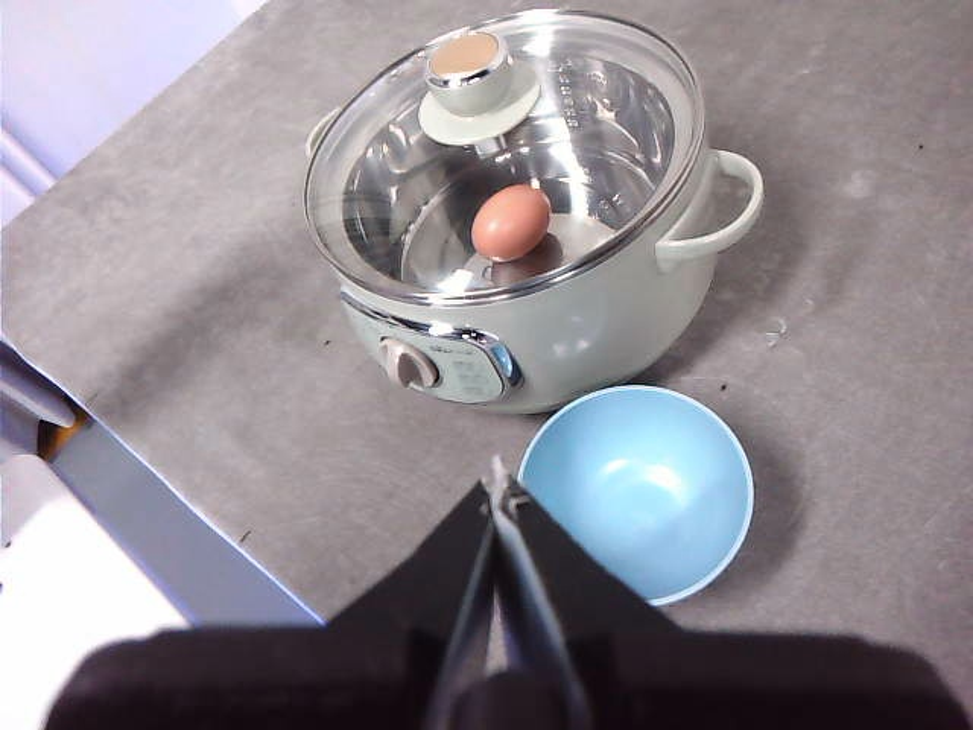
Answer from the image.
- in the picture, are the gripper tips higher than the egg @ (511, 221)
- No.
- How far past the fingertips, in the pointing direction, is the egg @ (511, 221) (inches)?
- 12.8 inches in the pointing direction.
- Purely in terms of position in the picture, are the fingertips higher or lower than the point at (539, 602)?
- The fingertips are higher in the picture.
